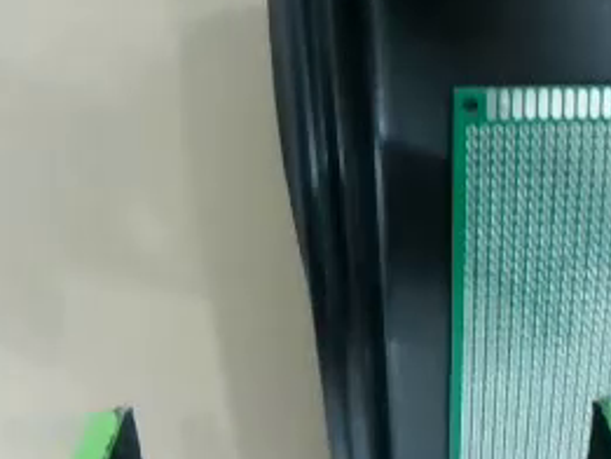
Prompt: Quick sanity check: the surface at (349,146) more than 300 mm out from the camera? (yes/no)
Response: no

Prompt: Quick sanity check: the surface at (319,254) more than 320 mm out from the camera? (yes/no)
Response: no

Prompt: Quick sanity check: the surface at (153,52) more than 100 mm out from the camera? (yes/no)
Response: yes

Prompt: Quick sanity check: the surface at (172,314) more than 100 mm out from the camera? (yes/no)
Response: yes

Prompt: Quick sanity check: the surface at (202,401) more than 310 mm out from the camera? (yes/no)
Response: no

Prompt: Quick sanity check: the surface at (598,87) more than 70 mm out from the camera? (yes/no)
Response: yes

